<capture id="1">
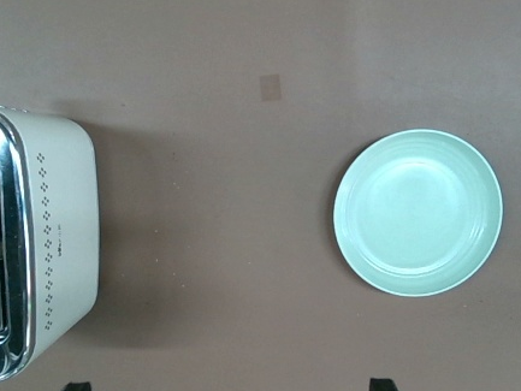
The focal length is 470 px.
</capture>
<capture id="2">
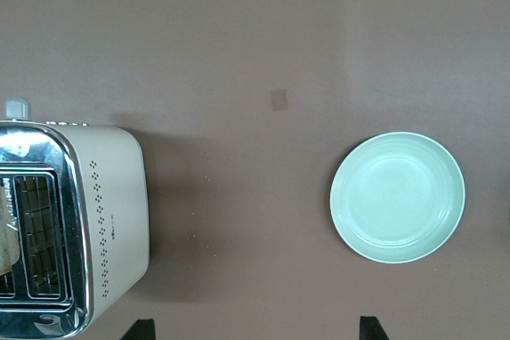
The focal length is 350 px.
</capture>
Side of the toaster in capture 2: left.
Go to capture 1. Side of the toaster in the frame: left.
